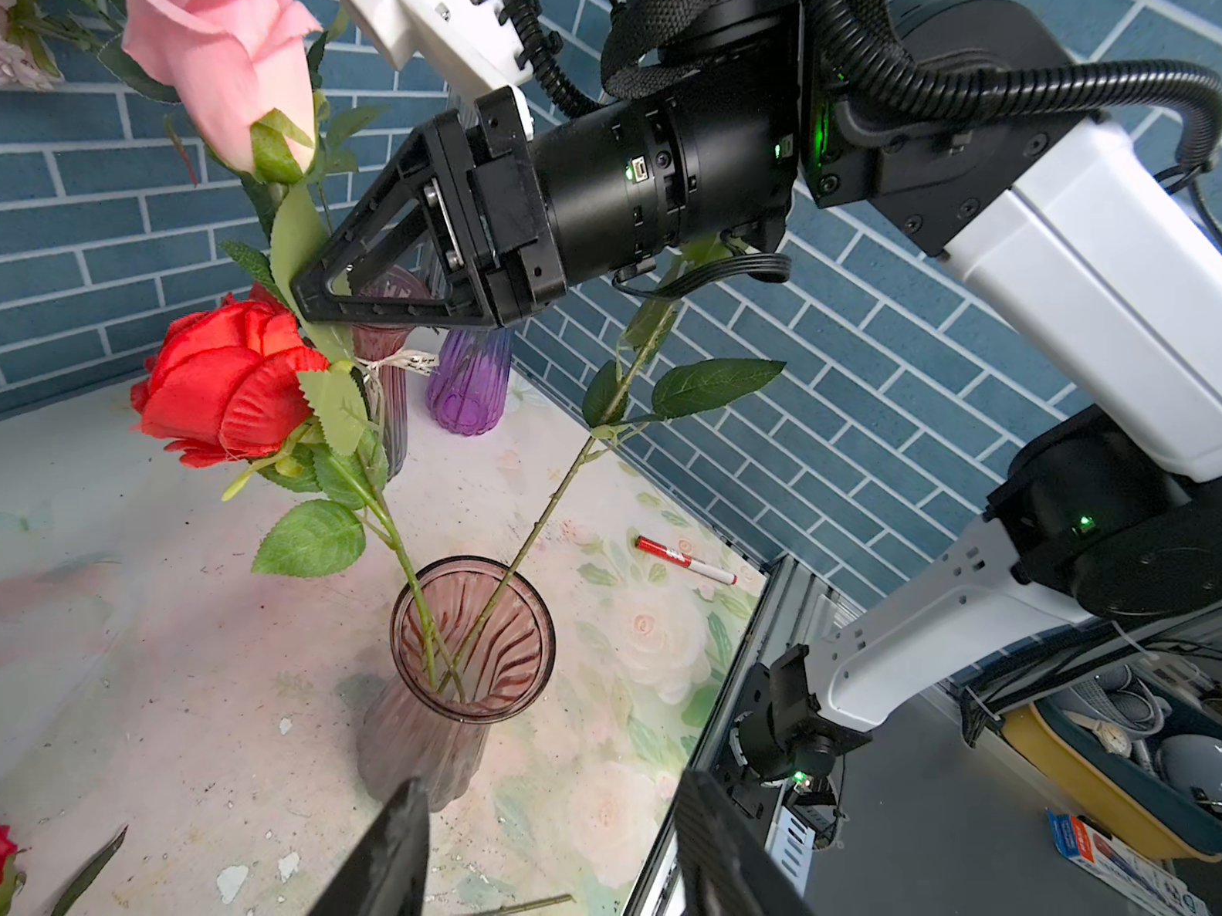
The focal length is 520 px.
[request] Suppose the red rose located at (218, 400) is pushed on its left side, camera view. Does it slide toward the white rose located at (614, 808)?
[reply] yes
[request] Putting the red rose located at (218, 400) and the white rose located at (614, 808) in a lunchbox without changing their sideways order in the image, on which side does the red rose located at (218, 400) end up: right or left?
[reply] left
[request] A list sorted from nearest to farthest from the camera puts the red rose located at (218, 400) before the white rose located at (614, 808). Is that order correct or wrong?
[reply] correct
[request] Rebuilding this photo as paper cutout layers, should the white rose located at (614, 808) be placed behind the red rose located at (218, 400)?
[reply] yes
